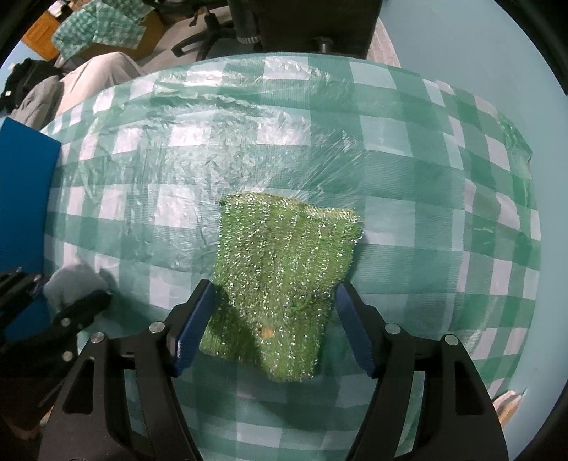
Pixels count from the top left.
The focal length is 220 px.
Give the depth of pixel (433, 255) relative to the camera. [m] about 0.11 metres
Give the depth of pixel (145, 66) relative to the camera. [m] about 1.01 metres
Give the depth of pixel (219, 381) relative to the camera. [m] about 0.12 metres
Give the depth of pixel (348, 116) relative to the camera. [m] about 0.13 metres
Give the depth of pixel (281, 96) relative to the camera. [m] about 0.13 metres
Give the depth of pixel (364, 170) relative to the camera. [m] about 0.12 metres
